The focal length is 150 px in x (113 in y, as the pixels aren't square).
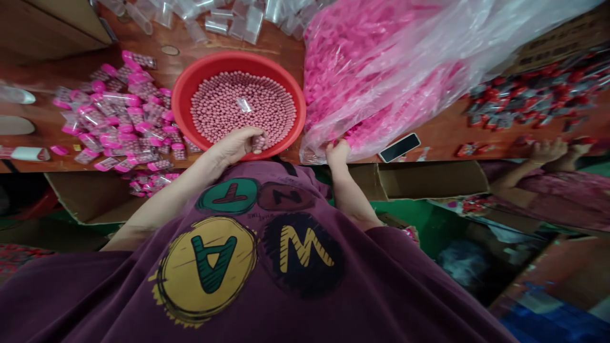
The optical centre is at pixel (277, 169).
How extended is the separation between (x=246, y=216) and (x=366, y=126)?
512mm

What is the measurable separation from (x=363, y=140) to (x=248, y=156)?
40.7cm

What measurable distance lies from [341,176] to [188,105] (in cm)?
47.8

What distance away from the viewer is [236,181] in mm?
239

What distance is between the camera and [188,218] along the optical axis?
16.0 cm

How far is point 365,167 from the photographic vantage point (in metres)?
0.69

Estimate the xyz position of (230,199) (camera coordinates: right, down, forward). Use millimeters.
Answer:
(-60, 52, 194)

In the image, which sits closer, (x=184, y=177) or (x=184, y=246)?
(x=184, y=246)

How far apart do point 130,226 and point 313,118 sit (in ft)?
1.75

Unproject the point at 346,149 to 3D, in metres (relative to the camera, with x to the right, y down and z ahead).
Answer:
(0.215, -0.079, 0.462)

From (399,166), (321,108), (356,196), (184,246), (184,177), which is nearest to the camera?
(184,246)

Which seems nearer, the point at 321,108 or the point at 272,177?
the point at 272,177

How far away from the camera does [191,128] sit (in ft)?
1.30

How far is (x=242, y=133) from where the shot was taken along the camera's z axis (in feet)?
0.94

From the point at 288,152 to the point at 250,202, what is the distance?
39.4 cm

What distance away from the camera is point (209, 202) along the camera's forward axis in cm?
19.1

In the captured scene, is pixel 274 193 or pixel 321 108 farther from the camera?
pixel 321 108

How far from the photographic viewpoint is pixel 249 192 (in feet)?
0.70

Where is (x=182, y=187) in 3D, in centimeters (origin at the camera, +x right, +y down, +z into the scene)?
(-17.2, 4.4, 27.3)

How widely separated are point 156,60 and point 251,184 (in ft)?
1.72

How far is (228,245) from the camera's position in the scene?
0.491 feet

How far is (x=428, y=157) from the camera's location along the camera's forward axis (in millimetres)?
677

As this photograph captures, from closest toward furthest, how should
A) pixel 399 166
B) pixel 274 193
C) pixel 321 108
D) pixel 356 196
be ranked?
pixel 274 193, pixel 356 196, pixel 321 108, pixel 399 166
